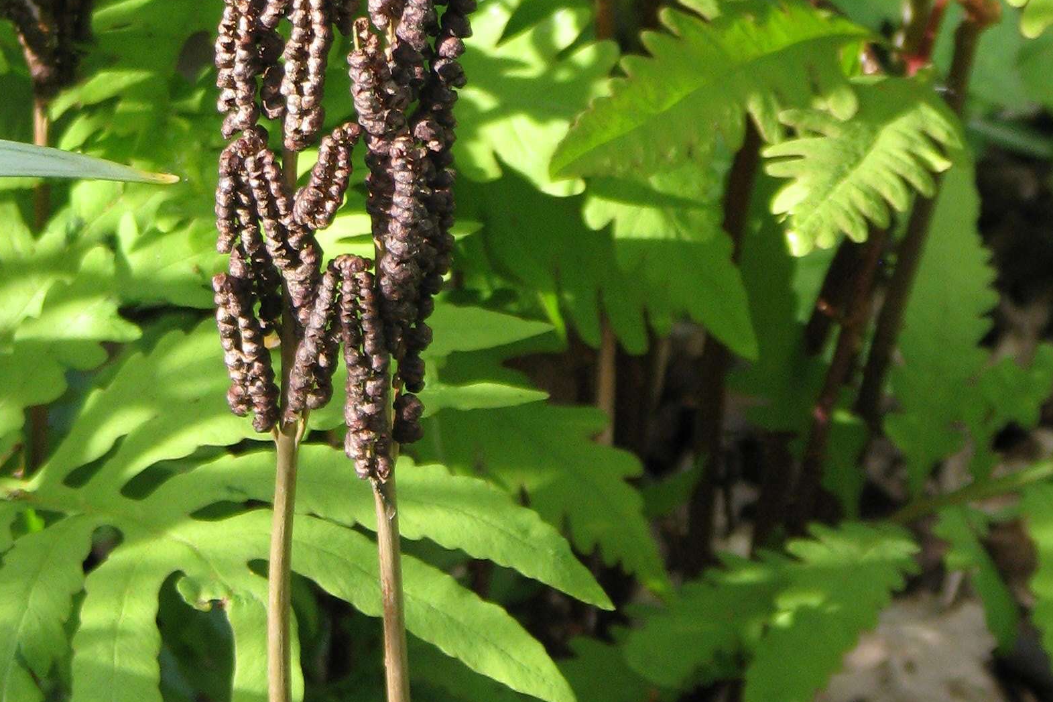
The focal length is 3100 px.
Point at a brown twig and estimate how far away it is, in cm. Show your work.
Location: (716, 371)
Endpoints: (694, 573), (751, 127)
Apparent size = sqrt((751 - 694)^2 + (573 - 127)^2) = 450 px
Real size: about 7.7 cm
Distance from the camera = focal length * real size / apparent size = 3100 * 7.7 / 450 = 53.0 cm
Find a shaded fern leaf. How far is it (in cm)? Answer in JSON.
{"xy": [14, 691], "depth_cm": 41.3}
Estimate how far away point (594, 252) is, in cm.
48.7
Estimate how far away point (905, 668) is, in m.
0.685
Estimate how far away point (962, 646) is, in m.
0.694
